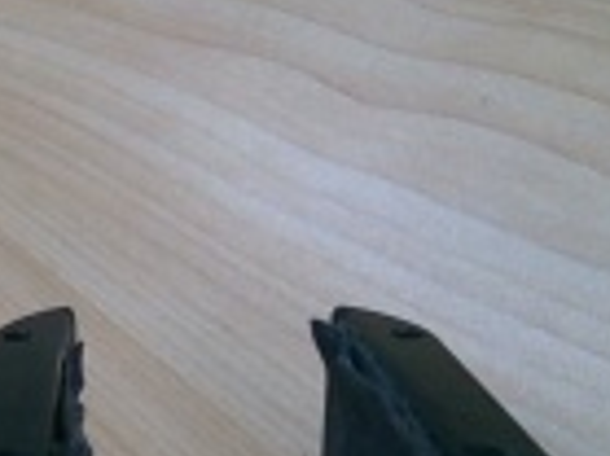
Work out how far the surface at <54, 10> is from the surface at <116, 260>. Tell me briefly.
roughly 8.3 cm

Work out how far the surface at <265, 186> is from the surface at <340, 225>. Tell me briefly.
roughly 1.9 cm

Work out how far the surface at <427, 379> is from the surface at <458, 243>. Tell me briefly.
roughly 10.1 cm

